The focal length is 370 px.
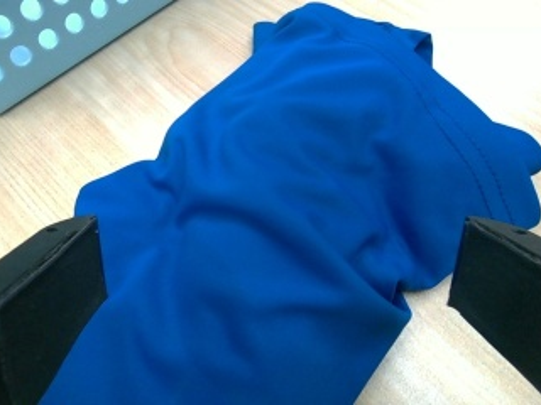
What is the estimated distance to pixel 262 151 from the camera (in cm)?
13.2

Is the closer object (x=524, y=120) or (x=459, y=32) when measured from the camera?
(x=524, y=120)

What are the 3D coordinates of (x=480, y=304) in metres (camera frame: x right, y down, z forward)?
(0.046, 0.023, 0.085)

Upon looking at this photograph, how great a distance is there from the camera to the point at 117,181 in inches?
5.65

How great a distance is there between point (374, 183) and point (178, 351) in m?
0.09

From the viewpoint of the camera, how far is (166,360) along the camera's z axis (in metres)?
0.11

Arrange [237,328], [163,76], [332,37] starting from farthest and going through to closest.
1. [163,76]
2. [332,37]
3. [237,328]

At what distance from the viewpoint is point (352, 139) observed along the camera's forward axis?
14.5 cm

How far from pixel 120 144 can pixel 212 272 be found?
8.8 cm

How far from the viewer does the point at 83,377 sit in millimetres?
111

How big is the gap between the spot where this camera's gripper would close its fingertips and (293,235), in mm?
9

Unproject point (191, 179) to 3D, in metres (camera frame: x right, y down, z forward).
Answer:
(-0.028, -0.008, 0.130)

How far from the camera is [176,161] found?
0.14 metres

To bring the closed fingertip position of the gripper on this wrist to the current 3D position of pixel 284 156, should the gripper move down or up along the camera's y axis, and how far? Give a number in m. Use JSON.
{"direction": "up", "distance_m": 0.023}

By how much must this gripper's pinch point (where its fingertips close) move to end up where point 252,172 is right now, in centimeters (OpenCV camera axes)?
(-0.6, -1.7, 1.3)

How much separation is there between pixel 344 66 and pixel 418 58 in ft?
0.11

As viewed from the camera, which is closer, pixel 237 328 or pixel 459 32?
pixel 237 328

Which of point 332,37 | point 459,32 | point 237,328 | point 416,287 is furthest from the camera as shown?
point 459,32

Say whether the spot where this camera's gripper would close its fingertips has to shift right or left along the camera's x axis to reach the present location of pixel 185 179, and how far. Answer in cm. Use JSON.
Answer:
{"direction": "left", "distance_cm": 3.1}

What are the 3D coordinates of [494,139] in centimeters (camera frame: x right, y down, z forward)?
(8.5, -2.4, 14.7)

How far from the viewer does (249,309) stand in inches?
4.38

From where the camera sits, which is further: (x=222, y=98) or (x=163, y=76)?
(x=163, y=76)

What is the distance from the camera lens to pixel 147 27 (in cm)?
20.4

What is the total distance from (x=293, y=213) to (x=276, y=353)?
0.04m

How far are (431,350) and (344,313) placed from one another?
4.5cm

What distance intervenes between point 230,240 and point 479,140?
103mm

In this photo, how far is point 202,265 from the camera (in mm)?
120
